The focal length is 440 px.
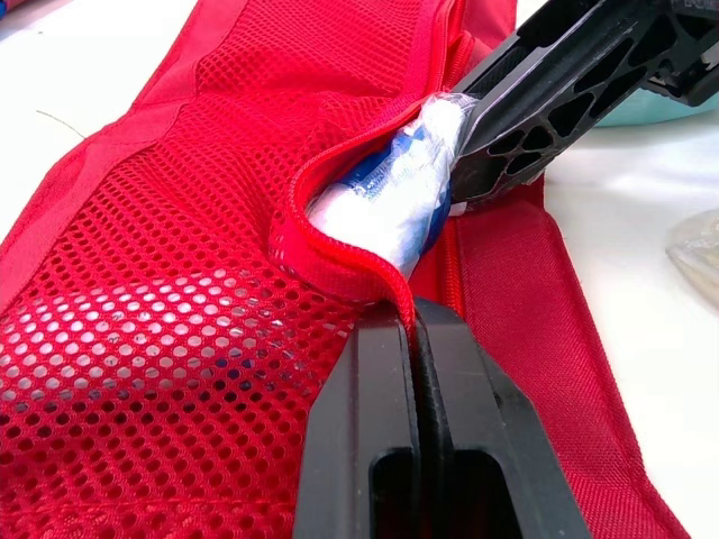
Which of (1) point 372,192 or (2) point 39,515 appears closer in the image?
(2) point 39,515

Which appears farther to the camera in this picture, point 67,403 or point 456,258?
point 456,258

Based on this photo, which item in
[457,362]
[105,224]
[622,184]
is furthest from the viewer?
[622,184]

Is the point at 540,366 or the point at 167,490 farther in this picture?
the point at 540,366

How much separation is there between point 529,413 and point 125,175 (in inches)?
5.39

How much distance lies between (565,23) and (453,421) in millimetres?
114

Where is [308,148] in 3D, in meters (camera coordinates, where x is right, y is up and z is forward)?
(-0.017, 0.039, 0.143)

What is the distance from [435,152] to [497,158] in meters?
0.020

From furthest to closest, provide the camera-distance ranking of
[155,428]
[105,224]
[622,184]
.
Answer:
[622,184] > [105,224] > [155,428]

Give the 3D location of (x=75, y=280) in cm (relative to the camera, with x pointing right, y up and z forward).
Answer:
(-7.4, -0.3, 11.3)

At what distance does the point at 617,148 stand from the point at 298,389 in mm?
170

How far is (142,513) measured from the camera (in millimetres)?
78

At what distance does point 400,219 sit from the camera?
4.16 inches

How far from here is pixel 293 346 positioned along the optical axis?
0.317ft

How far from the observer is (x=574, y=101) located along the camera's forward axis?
0.386 feet

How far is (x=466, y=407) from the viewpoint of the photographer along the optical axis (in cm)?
6.1

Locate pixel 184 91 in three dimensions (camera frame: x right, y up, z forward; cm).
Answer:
(-6.9, 7.0, 17.2)

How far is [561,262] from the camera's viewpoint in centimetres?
14.0

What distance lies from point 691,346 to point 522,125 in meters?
0.079

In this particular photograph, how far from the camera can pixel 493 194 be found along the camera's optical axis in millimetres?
140

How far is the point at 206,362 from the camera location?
0.096 meters

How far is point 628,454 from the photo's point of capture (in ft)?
0.330

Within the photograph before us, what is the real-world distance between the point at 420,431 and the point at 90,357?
0.251 ft
